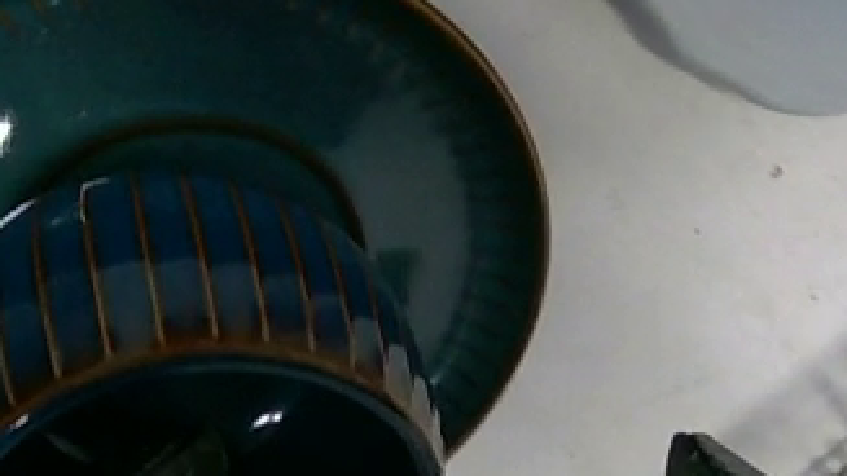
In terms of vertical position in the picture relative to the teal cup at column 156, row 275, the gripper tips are further down.
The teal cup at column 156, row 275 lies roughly 0.047 metres from the fingertips.
